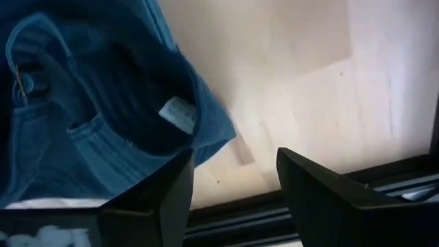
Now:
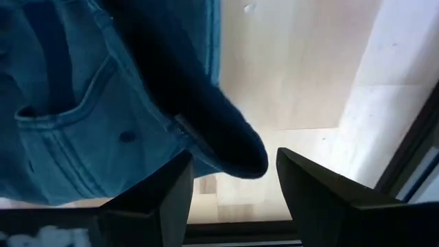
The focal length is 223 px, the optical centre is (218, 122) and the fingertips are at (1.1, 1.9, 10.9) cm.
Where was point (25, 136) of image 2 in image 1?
[78, 144]
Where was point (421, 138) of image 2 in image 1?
out of view
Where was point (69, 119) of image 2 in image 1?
[100, 120]
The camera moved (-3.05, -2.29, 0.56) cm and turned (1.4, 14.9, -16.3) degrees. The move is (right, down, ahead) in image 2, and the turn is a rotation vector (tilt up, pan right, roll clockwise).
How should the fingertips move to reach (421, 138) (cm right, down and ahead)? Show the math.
In image 1: out of view, so can't triangulate
Estimated depth ≈ 15.8 cm
Right of the camera ≈ 14.6 cm
Down from the camera ≈ 1.2 cm
From the fingertips = (right, down, depth) - fingertips = (14.6, 1.2, 15.8) - (1.1, 1.9, 10.9) = (13.5, -0.7, 4.9) cm
Between the fingers? no
